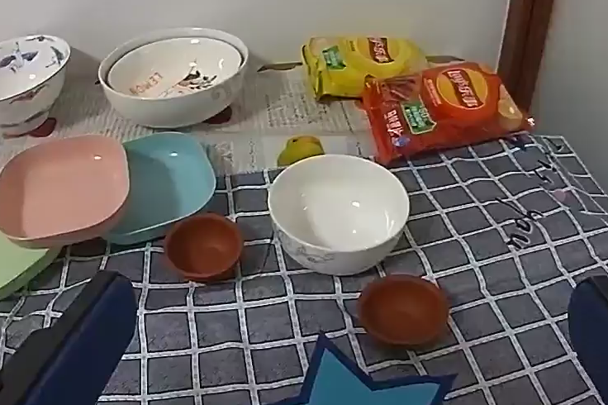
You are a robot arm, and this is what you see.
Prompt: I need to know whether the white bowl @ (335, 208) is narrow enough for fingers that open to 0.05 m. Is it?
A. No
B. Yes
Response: A. No

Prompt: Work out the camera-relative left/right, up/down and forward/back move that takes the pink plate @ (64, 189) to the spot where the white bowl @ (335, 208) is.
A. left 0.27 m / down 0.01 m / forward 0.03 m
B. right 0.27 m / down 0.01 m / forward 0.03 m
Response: B. right 0.27 m / down 0.01 m / forward 0.03 m

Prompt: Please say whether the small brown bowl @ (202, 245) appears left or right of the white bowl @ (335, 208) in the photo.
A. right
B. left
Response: B. left

